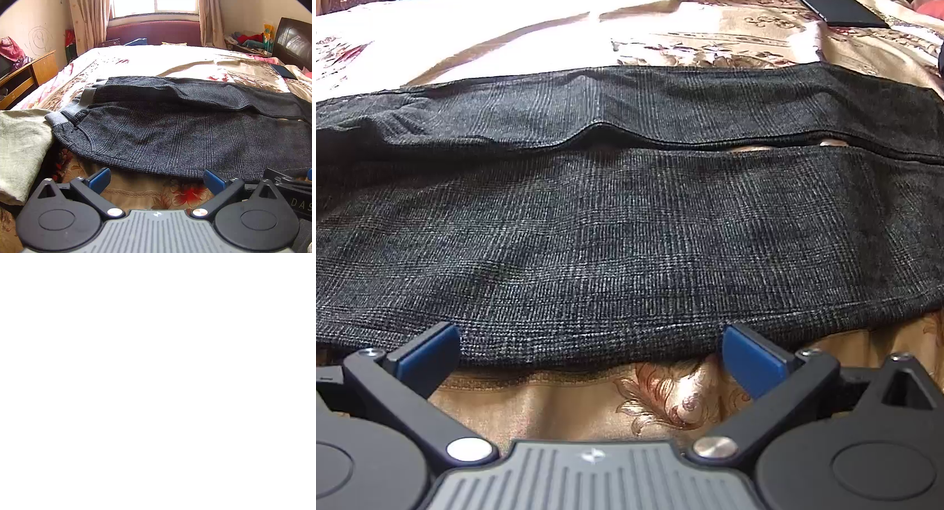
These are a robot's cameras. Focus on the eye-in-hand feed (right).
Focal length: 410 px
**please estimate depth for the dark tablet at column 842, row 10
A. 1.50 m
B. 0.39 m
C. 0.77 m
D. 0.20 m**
C

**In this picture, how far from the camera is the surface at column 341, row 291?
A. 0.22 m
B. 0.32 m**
A

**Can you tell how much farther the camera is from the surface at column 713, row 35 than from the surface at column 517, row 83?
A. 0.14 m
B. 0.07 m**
A

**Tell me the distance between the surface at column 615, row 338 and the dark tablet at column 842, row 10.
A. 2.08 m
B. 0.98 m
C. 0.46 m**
B

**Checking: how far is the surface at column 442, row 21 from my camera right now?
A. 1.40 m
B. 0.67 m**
B

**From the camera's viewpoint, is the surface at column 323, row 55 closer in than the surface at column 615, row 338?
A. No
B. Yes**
A

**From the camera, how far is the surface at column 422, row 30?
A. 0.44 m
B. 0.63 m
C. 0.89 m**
B

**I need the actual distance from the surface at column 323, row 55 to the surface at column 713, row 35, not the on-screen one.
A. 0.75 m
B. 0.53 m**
A

